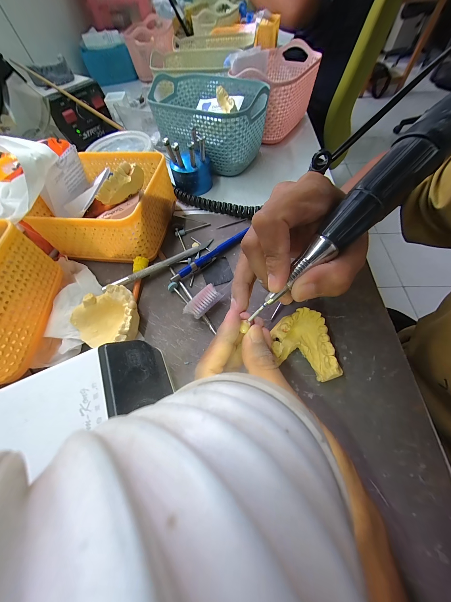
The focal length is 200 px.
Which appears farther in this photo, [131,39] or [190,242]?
[131,39]

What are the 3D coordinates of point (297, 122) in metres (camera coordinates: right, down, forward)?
(0.139, -0.344, 0.390)

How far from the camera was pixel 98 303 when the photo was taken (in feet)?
0.664

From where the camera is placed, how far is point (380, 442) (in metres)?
0.153

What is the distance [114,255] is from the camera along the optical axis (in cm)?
23.9

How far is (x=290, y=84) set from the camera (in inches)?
11.65

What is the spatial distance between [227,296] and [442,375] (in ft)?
0.875

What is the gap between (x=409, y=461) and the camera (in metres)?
0.147

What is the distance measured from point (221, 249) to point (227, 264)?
0.063 ft

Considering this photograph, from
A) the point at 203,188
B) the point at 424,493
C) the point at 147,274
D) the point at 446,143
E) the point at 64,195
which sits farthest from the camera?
the point at 203,188

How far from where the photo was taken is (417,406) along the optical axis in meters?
0.163

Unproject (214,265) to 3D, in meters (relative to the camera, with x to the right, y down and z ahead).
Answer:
(-0.013, -0.043, 0.241)

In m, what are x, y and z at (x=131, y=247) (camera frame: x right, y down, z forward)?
(-0.105, -0.059, 0.225)

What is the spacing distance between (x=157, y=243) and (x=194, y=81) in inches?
12.25

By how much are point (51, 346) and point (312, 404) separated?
25.1cm

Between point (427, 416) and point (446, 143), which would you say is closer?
point (446, 143)

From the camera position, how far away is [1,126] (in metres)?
0.327

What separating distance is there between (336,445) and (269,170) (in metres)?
0.377

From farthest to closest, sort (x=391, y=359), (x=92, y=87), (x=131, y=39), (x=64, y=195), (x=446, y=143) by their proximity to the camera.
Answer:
(x=131, y=39) → (x=92, y=87) → (x=64, y=195) → (x=391, y=359) → (x=446, y=143)

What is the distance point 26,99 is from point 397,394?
724 mm

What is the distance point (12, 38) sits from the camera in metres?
0.420

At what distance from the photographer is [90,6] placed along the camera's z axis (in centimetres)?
59.5

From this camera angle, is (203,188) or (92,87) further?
(92,87)
